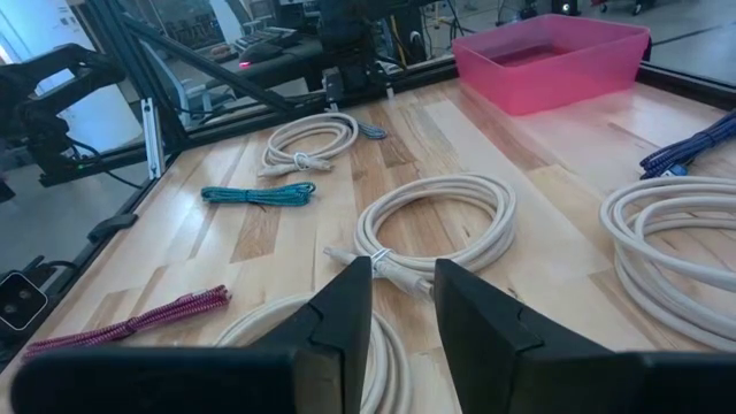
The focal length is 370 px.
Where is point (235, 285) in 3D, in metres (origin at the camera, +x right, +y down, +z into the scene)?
(-0.122, 0.071, 0.341)

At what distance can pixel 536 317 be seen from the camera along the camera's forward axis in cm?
7.0

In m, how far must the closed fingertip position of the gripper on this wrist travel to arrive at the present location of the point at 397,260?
0.177

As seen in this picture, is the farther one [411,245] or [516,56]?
[516,56]

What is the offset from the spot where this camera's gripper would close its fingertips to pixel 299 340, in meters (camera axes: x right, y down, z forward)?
(-0.022, 0.003, -0.049)

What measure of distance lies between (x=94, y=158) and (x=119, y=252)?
0.423 m

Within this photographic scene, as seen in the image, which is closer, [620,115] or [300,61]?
[620,115]

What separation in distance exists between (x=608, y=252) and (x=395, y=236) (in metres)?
0.169

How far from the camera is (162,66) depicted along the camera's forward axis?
2.182 ft

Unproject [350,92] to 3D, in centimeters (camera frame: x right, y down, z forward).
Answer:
(-3.6, -21.8, 70.6)

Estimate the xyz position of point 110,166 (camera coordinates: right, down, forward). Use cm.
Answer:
(-51.2, -8.3, 73.6)

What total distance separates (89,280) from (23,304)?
64 mm

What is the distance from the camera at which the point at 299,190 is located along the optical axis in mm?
437

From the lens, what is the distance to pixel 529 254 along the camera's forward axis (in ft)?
0.949

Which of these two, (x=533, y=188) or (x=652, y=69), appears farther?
(x=652, y=69)

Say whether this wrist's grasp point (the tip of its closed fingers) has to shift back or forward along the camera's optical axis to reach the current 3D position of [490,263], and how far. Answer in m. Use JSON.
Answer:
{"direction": "forward", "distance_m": 0.182}

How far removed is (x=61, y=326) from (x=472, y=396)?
42.1 cm

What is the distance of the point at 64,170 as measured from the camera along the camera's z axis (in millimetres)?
722

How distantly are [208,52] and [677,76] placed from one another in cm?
139.8

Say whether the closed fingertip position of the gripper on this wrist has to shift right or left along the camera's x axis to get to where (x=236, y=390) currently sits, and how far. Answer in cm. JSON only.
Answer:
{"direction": "left", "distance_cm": 2.3}

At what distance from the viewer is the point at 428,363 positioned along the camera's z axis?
0.764 ft

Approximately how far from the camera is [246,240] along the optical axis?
0.401 m

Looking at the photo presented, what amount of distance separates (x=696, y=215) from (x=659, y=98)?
0.796ft

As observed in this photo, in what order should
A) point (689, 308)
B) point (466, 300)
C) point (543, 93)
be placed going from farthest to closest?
1. point (543, 93)
2. point (689, 308)
3. point (466, 300)

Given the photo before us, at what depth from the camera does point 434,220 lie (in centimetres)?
35.4

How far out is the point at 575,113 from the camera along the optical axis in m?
0.469

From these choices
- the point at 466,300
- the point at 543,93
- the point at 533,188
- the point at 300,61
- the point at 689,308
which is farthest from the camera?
the point at 300,61
